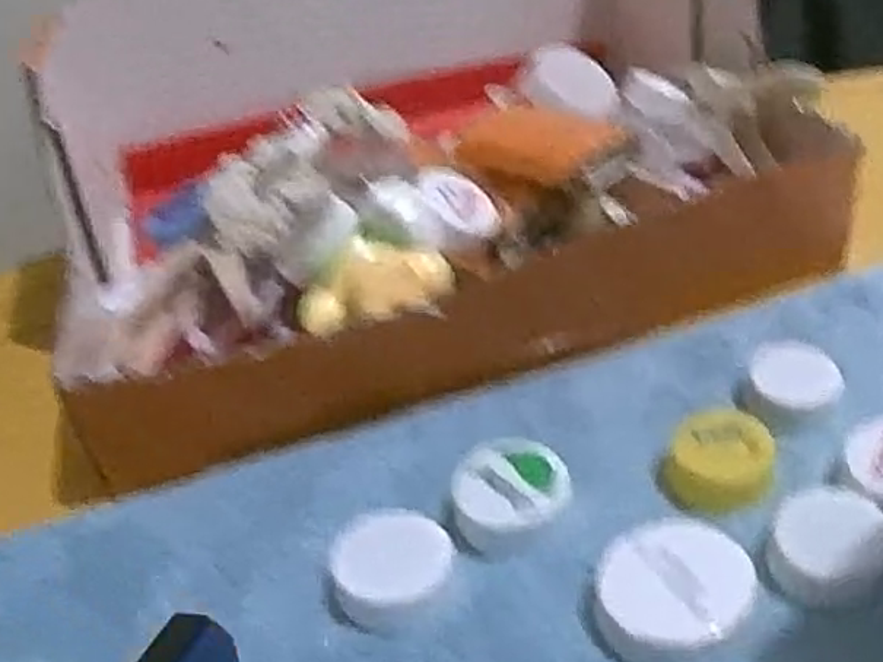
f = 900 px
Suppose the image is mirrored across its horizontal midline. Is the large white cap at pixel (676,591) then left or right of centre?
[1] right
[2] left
[1]

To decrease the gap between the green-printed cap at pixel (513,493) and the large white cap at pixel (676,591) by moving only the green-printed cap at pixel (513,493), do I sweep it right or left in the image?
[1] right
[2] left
[1]

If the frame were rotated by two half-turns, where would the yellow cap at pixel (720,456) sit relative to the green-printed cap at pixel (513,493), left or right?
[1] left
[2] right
[2]

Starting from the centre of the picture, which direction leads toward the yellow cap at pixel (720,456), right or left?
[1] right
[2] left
[1]

